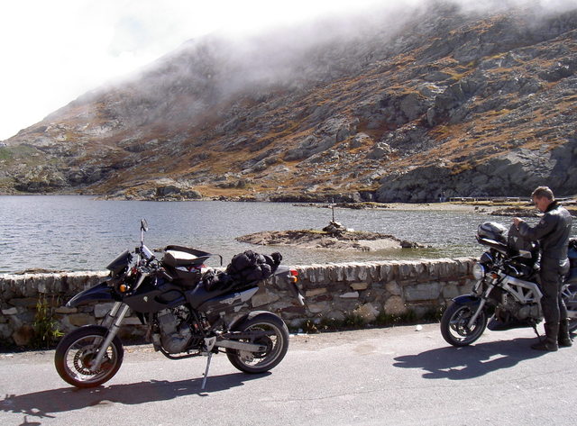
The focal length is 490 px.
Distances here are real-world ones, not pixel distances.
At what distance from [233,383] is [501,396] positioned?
3084 millimetres

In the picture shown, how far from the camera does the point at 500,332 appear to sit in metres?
8.17

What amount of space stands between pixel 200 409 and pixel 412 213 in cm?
7411

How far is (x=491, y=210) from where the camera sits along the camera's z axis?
74.4 metres

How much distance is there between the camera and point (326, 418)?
4.89m

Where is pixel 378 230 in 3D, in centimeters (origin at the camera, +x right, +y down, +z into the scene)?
(960, 183, 5225)

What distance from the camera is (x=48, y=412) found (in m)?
5.01

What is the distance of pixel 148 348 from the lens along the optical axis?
7.50 m

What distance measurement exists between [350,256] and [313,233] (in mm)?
7611

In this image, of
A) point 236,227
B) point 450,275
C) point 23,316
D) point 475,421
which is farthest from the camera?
point 236,227

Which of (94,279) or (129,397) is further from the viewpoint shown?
(94,279)

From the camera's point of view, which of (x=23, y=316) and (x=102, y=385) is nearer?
(x=102, y=385)

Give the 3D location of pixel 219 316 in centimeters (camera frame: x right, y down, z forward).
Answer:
(-89, 133, 628)

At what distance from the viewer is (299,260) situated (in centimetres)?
3222

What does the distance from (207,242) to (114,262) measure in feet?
125

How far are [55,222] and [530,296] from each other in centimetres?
6806

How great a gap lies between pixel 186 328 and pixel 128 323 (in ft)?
7.51

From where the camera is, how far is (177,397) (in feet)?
18.0

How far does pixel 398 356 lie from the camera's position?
22.8ft

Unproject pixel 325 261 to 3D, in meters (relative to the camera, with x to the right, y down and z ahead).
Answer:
(2.47, 3.21, 32.22)

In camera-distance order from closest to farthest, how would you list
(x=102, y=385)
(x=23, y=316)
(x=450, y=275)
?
(x=102, y=385)
(x=23, y=316)
(x=450, y=275)

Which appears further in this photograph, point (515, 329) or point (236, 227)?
point (236, 227)

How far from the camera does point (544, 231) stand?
6.98 meters
